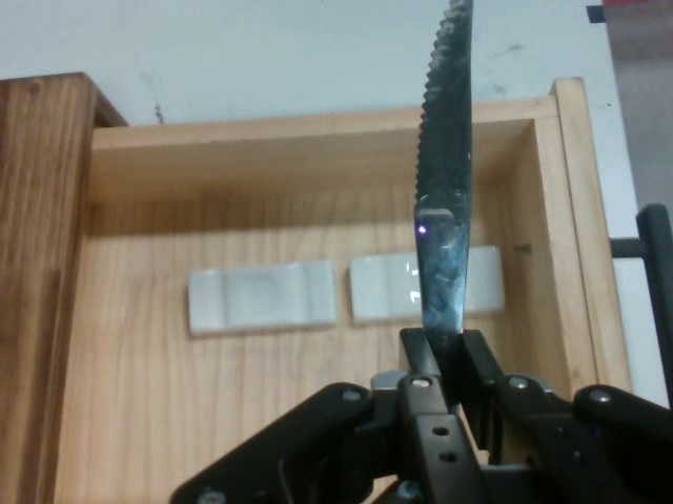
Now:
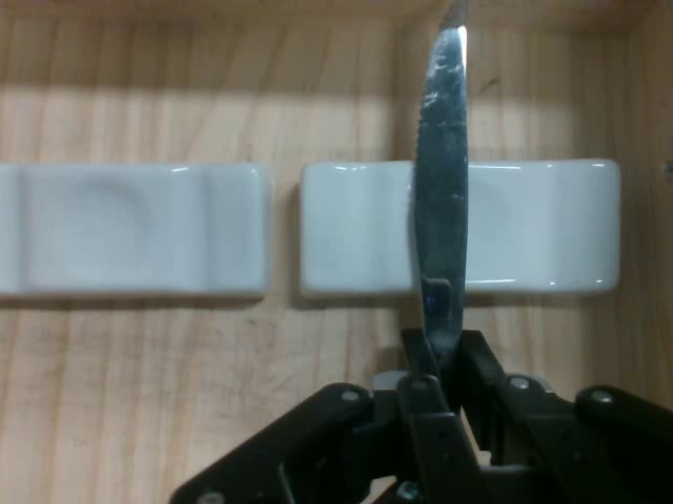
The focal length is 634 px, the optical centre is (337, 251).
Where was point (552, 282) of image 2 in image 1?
[474, 307]
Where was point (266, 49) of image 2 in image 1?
[329, 203]
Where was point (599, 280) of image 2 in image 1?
[497, 304]
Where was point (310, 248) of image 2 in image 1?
[356, 298]
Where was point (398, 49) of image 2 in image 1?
[394, 197]
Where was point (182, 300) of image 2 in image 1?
[296, 329]
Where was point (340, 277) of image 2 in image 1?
[371, 311]
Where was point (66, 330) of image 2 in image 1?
[244, 346]
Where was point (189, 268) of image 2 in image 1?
[300, 312]
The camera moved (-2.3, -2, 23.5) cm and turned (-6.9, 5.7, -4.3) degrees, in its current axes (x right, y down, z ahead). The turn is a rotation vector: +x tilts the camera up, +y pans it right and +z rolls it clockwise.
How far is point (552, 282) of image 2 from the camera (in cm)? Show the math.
In image 1: (474, 307)
Lens distortion: small
Without the rotation = (474, 307) rotated by (6.9, -5.7, 4.3) degrees = (407, 238)
Shift in x = 407 - 552 = -145 px
Pixels from centre = 407 - 337 = 70 px
Depth = (focal length * move right - pixels from centre * move ahead) / shift = (634 * (-2.3) - 70 * 23.5) / (-145) = (-1458.2 - 1645) / (-145) = -3103.2 / (-145) = 21.4 cm
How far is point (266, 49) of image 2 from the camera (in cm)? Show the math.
In image 1: (329, 203)
Lens distortion: small
Without the rotation = (329, 203) rotated by (6.9, -5.7, 4.3) degrees = (272, 122)
Shift in y = 122 - 49 = 73 px
Pixels from centre = 122 - 251 = -129 px
Depth = (focal length * move down - pixels from centre * move ahead) / shift = (634 * (-2) - (-129) * 23.5) / 73 = (-1268 - (-3031.5)) / 73 = 1763.5 / 73 = 24.2 cm
